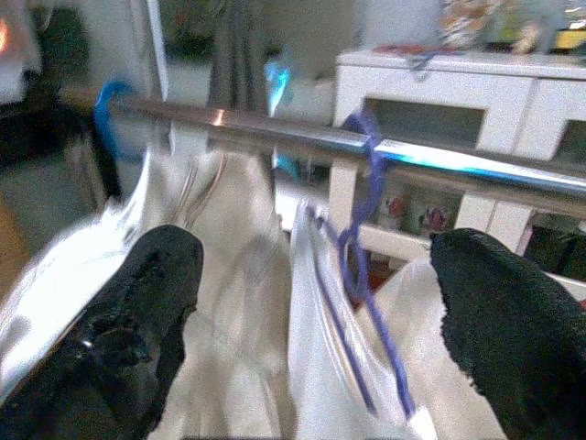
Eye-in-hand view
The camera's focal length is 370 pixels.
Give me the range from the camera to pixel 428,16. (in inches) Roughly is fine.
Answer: 37
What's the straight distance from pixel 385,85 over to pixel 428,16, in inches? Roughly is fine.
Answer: 14
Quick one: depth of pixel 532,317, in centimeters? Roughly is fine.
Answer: 7
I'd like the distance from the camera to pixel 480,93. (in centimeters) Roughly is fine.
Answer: 67
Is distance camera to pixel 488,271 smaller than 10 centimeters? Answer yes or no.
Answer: Yes.
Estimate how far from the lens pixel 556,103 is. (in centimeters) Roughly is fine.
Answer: 62
